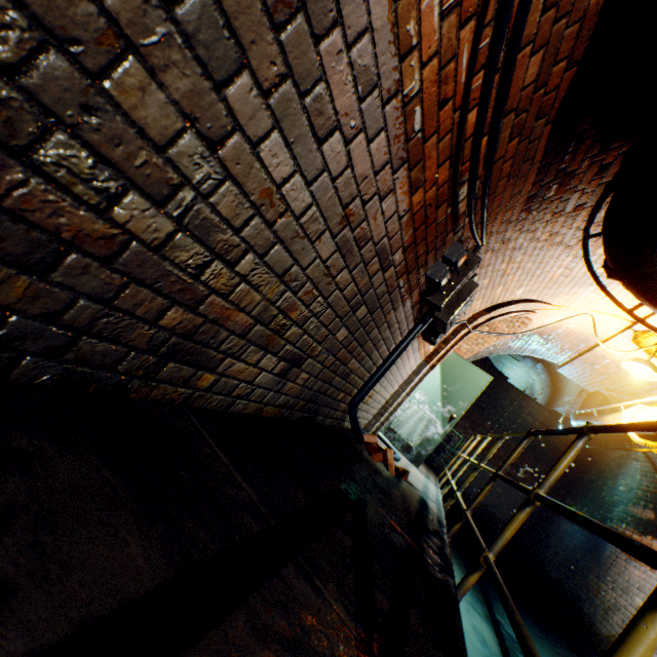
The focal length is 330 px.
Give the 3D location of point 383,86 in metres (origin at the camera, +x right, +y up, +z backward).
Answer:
(0.18, 0.77, -1.05)

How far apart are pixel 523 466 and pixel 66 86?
44.9 feet

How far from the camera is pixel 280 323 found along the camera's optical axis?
1484mm

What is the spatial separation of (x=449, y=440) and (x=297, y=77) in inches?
510

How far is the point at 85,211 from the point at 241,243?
0.42 meters

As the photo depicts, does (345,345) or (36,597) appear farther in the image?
(345,345)

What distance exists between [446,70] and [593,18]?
3.04 feet

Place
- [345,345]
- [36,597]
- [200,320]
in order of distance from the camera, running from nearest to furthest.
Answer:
[36,597] → [200,320] → [345,345]

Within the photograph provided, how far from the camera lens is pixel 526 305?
4906mm

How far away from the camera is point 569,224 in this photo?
319 cm

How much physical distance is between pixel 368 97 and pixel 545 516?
12786 millimetres

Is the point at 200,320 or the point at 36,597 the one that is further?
the point at 200,320

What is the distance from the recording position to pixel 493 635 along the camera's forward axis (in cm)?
474

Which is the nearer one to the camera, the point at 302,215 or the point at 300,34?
the point at 300,34

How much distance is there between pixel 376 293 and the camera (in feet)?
6.70

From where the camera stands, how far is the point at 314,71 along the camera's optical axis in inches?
33.6

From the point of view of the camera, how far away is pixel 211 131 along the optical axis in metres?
0.77

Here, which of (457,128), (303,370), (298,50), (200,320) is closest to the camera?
(298,50)

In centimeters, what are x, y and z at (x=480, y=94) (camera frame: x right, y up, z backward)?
(61, 93, -131)

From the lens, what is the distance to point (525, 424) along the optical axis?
11.5m

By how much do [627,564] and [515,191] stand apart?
7497 mm

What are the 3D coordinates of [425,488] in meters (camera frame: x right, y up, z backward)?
(1.34, -2.20, -4.53)

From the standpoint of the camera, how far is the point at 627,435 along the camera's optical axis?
493 centimetres
